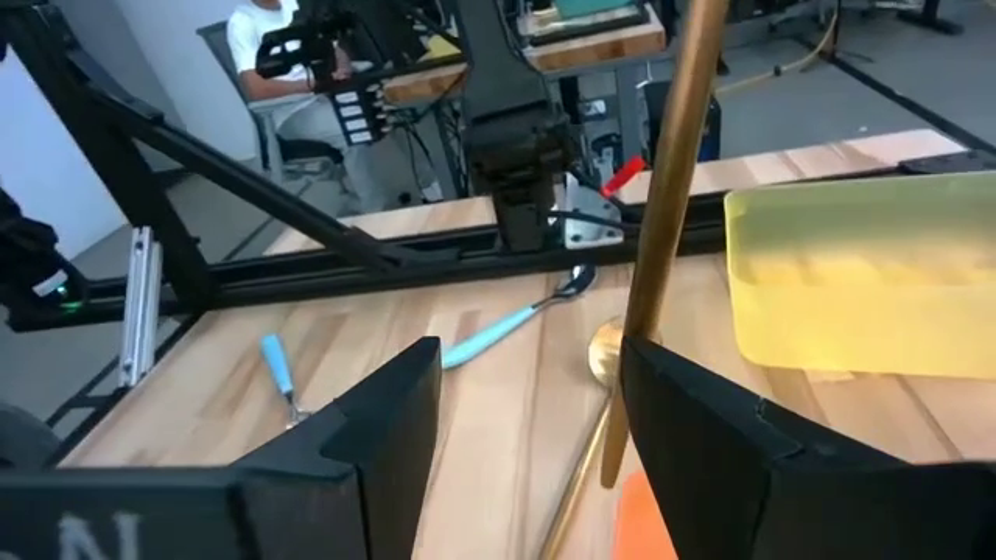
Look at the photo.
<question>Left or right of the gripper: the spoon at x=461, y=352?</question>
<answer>Left.</answer>
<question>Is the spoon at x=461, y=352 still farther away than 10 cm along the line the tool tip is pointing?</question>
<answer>Yep.</answer>
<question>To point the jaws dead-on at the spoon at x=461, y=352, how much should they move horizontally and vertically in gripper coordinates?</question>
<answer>Left 3.6 cm, down 13.3 cm.</answer>
